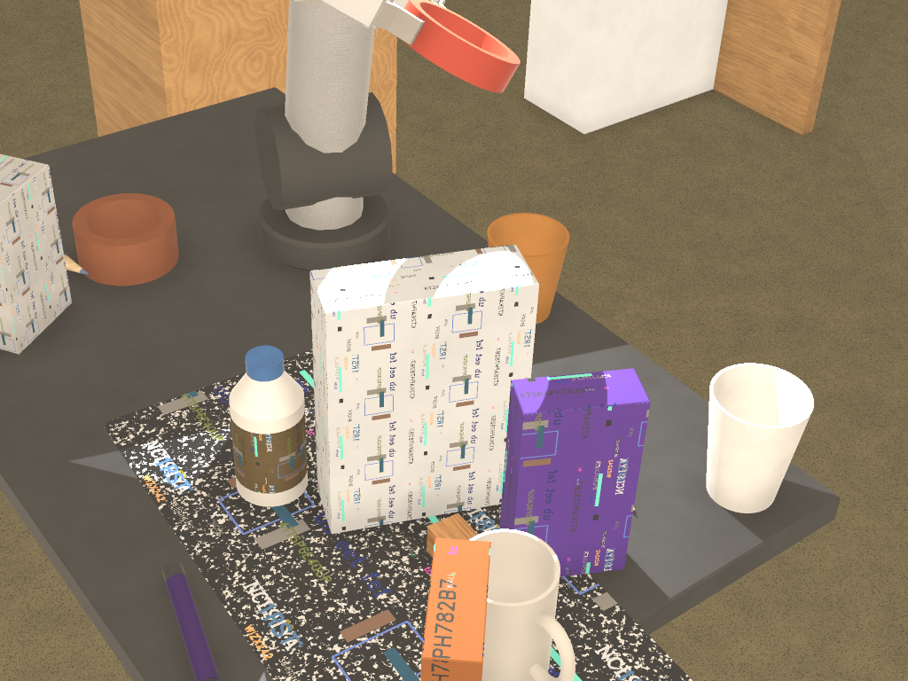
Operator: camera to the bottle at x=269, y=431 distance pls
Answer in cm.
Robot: 105.6 centimeters.
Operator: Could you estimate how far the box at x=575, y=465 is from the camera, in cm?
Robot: 98.2 centimeters.
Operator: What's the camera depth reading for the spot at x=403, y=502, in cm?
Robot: 108.3 centimeters.
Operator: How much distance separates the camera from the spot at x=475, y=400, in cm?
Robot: 103.9 centimeters.
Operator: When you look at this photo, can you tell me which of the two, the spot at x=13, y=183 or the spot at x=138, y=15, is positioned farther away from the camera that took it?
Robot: The spot at x=138, y=15.
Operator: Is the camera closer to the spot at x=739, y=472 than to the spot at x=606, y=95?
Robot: Yes.
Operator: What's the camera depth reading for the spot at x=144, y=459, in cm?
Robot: 114.6 centimeters.
